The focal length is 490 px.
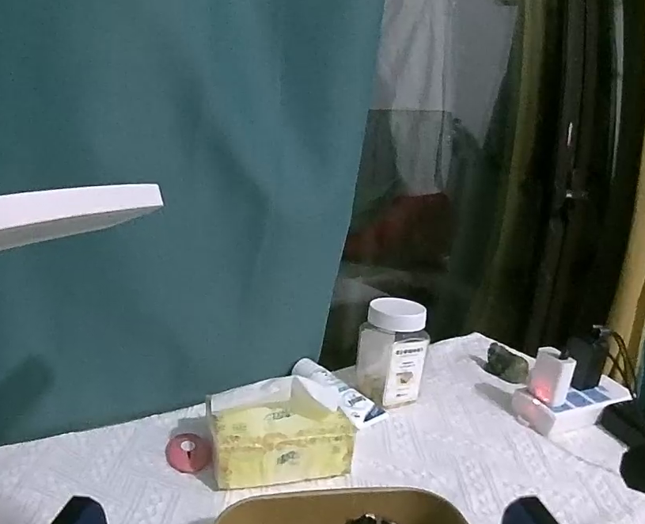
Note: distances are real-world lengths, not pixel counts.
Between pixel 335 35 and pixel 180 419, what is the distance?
410 mm

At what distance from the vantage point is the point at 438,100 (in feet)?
4.704

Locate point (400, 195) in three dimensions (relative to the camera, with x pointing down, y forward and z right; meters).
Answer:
(-0.210, 1.480, 0.237)

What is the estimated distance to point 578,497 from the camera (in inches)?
15.08

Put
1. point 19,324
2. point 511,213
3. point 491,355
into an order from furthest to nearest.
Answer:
1. point 511,213
2. point 491,355
3. point 19,324

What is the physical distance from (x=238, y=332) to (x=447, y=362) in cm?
33.7

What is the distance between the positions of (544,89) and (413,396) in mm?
1036

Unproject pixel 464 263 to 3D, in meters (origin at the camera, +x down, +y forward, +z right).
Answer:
(-0.007, 1.531, 0.459)

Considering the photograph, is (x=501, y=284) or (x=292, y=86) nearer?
(x=292, y=86)

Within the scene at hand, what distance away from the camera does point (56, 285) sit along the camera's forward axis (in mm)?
368

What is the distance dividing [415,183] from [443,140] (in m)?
0.163

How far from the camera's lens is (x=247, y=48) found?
383 mm

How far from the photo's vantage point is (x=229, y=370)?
501mm

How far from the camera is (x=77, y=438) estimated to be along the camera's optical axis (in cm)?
41.4

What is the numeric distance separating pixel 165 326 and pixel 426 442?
0.288 metres

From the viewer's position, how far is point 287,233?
18.38 inches

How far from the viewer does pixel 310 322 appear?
53.8cm

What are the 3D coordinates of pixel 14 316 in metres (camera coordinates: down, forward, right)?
(0.035, 0.354, -0.262)

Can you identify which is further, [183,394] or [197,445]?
[183,394]

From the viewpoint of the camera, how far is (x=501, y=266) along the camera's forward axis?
4.302 ft

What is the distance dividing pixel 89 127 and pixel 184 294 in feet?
0.581

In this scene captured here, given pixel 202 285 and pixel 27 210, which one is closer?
pixel 27 210

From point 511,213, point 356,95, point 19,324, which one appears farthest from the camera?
point 511,213
